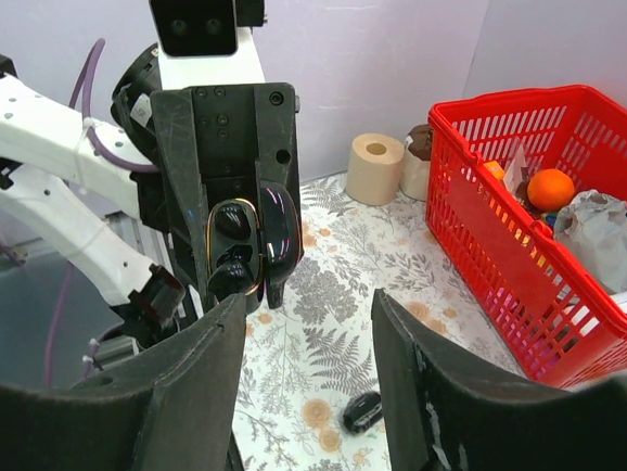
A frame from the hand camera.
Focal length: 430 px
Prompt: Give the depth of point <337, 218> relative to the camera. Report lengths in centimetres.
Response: 85.6 cm

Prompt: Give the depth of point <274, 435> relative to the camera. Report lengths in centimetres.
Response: 56.1 cm

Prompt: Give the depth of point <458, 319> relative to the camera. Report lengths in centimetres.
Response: 69.3 cm

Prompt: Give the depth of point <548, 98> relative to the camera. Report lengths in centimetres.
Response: 74.2 cm

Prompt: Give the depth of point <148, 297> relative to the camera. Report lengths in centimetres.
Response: 54.2 cm

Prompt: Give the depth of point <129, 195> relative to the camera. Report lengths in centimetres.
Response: 37.6 cm

